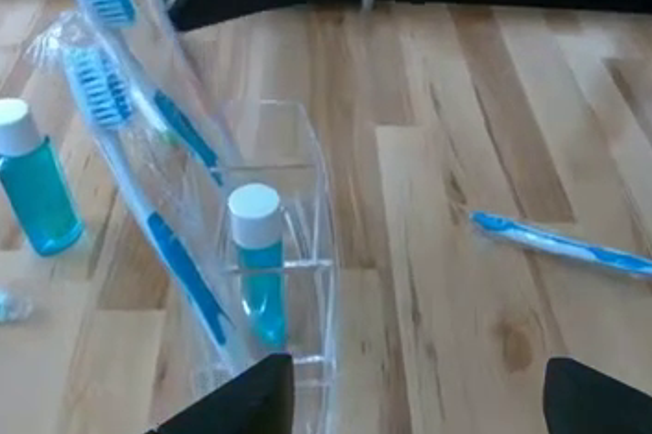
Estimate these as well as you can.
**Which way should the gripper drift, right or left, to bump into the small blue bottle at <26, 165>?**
Left.

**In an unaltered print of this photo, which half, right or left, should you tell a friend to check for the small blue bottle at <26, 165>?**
Left.

